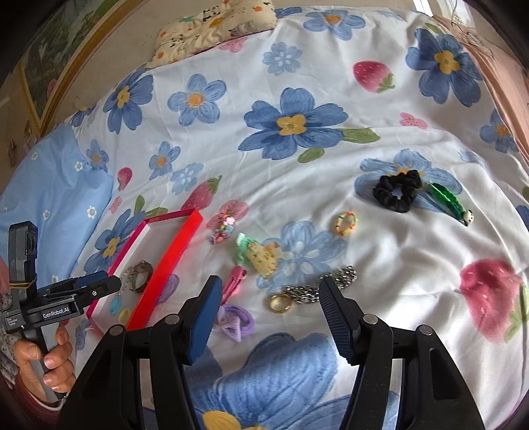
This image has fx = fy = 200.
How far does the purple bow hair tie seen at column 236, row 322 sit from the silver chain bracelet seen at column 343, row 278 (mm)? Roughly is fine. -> 116mm
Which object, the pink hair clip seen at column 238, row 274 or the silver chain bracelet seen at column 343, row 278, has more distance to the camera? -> The more distant is the pink hair clip.
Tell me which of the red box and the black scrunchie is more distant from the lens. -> I'd go with the red box.
